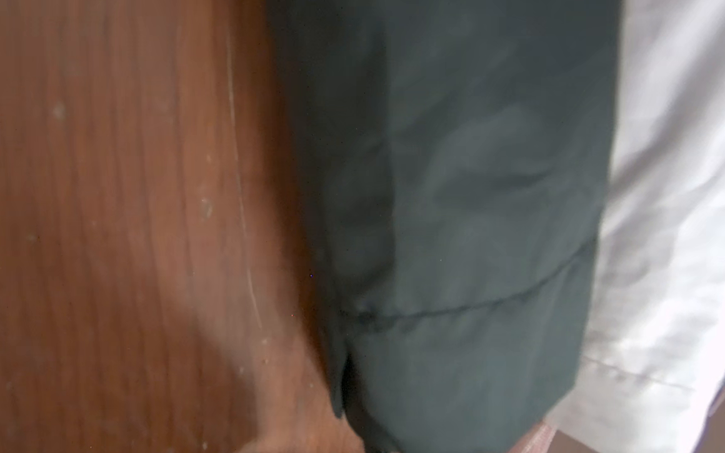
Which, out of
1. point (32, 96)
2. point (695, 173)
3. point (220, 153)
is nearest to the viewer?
point (32, 96)

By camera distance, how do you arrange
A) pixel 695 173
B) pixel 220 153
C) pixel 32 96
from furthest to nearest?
pixel 695 173 > pixel 220 153 > pixel 32 96

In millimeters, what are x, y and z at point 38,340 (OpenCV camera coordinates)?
(-61, 20, 68)

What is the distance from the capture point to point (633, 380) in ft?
0.42

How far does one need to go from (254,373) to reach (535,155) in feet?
0.24

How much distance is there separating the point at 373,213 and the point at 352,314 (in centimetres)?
2.0

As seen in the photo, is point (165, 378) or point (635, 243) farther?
point (635, 243)

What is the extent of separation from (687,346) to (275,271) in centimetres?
10.6

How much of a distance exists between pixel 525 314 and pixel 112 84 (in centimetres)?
8.8

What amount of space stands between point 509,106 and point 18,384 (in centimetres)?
9.8

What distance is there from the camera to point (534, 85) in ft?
0.25

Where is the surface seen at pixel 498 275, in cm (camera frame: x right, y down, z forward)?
(2.4, 0.9, 8.3)

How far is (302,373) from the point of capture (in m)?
0.11

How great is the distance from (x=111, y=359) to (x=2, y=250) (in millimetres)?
29

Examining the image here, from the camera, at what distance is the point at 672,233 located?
11.7 centimetres

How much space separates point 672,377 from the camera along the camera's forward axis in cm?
12.5

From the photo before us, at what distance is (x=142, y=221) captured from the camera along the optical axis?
0.248 ft

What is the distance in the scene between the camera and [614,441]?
0.13 metres

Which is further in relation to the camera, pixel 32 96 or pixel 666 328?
pixel 666 328

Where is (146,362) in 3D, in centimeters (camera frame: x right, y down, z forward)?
(-4.6, 2.7, 8.1)

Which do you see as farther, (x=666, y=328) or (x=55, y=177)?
(x=666, y=328)

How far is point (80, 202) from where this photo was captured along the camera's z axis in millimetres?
68

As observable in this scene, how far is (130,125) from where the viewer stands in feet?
0.23
